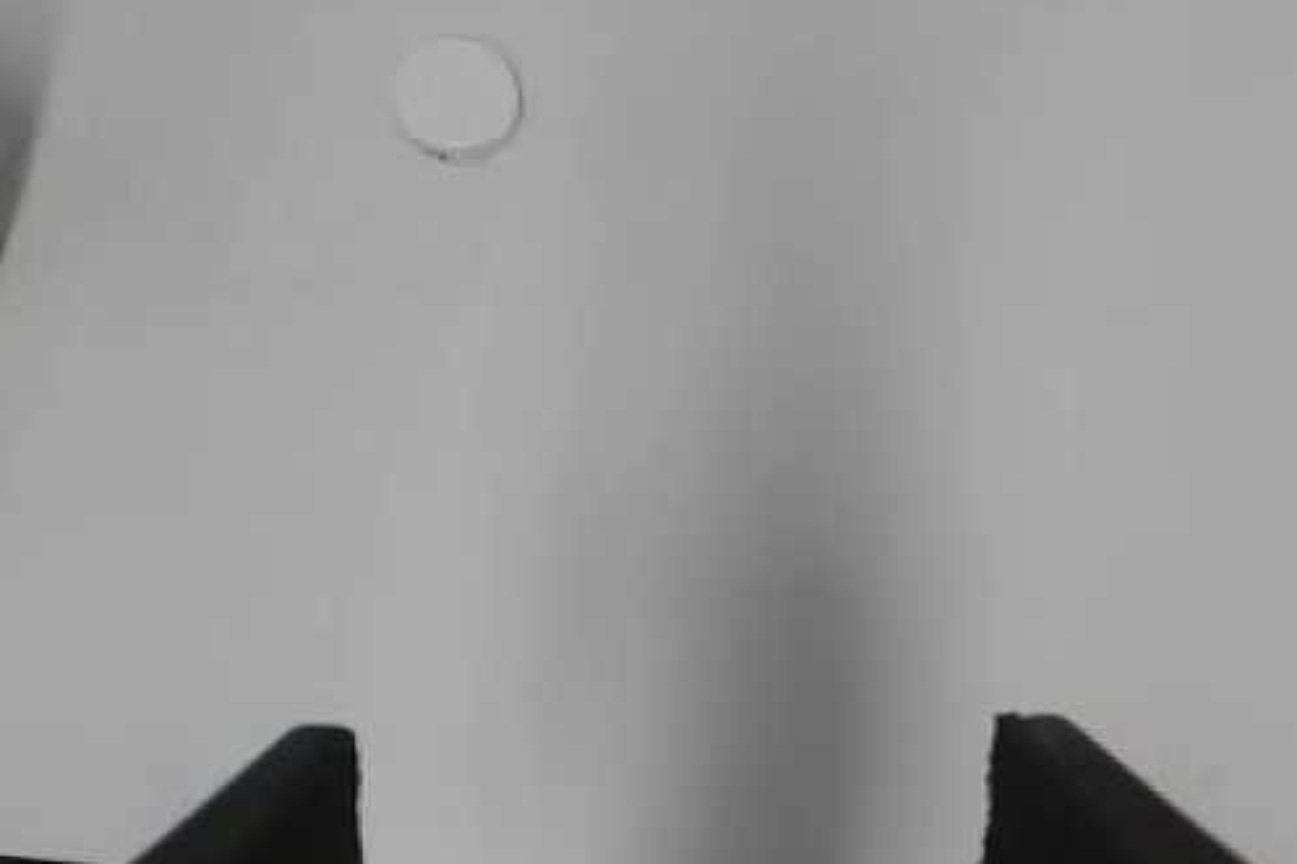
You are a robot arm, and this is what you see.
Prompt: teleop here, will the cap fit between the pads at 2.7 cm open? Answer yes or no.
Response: no

